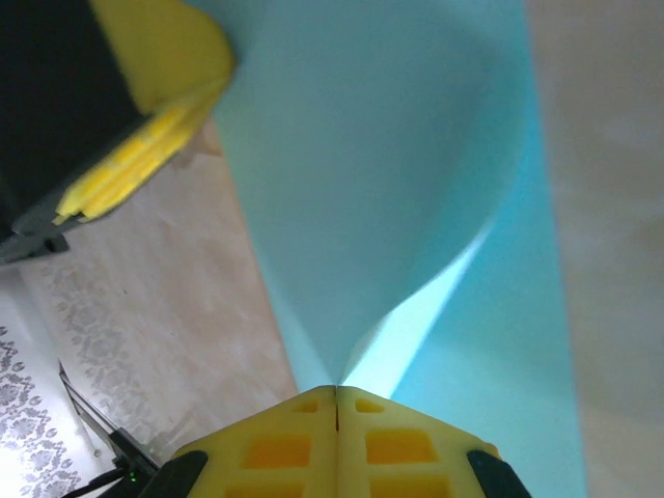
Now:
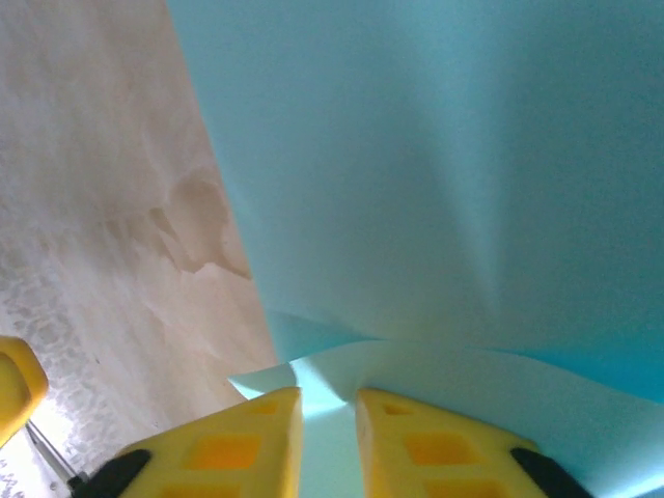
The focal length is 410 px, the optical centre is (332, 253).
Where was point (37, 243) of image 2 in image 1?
hidden
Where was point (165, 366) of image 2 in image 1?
[175, 267]
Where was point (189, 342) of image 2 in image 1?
[190, 233]
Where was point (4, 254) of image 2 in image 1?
hidden
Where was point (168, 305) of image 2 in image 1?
[174, 205]
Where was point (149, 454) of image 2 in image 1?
on the gripper
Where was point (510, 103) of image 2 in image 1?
out of view
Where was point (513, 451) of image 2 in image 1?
on the gripper
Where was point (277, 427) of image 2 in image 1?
on the gripper
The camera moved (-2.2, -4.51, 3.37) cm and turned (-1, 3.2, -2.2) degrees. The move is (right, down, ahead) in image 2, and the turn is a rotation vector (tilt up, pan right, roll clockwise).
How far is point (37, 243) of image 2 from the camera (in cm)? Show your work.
Match in image 1: hidden, so can't triangulate
Estimated depth ≈ 22.1 cm
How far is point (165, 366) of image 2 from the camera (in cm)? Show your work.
Match in image 1: (175, 267)
Lens distortion: small
Corrected for the turn = (175, 267) rotated by (1, -3.2, 2.2) degrees = (148, 253)
Shift in y = 253 − 366 = -113 px
Pixels from centre = 253 − 253 = 0 px
Depth = (focal length × move down − pixels from centre × move ahead) / shift = (410 × (-4.51) − 0 × 3.37) / (-113) = (-1849.1 − 0) / (-113) = -1849.1 / (-113) = 16.4 cm
